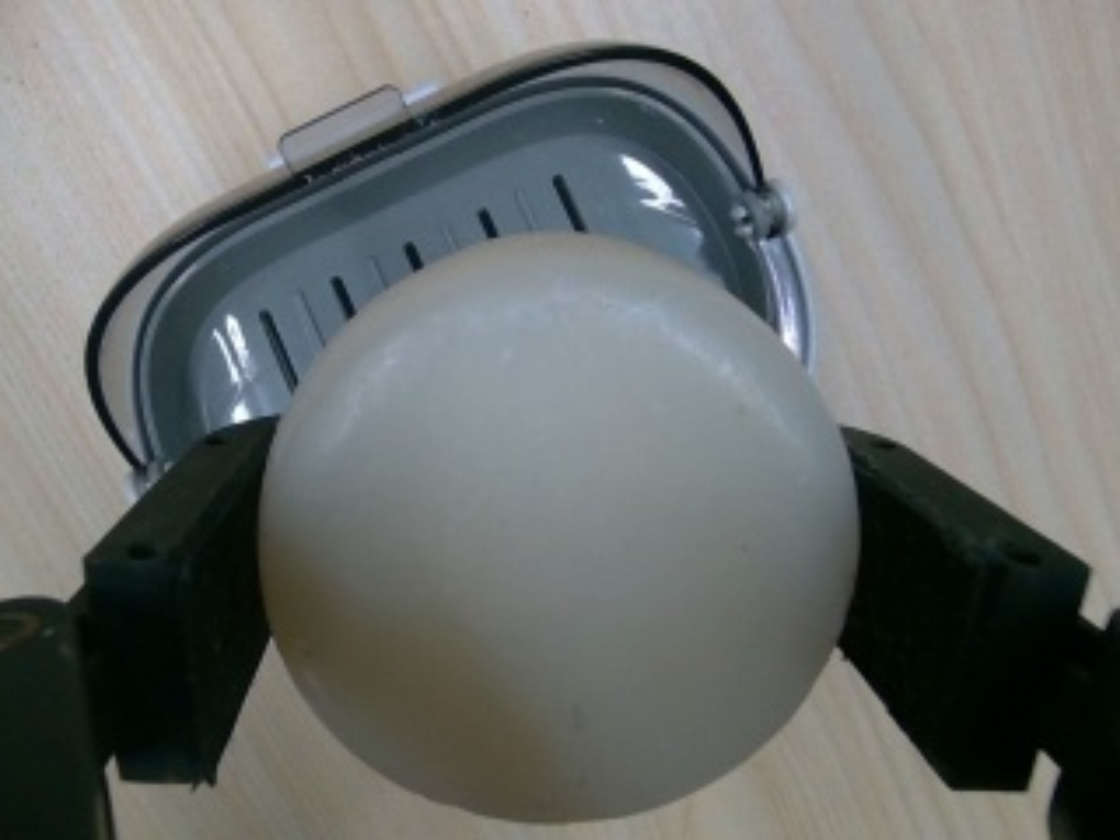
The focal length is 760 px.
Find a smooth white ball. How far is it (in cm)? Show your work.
Pixel: (561, 516)
Opposite edges: (345, 744), (763, 326)
Size in pixels = √((763 − 345)² + (744 − 326)²) = 591 px
Actual size ≈ 6.3 cm
Distance from the camera = focal length × actual size / size in pixels = 760 × 6.3 / 591 = 8.1 cm
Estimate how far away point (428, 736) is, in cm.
8.1
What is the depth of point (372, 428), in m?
0.074
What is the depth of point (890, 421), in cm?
19.4
